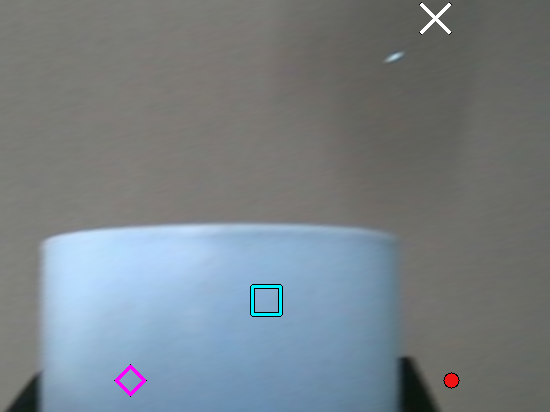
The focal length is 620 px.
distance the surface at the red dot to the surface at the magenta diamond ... 31.4 centimetres
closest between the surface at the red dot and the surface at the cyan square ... the surface at the cyan square
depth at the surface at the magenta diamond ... 10.9 centimetres
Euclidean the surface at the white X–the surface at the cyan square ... 28.3 centimetres
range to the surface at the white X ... 34.9 centimetres
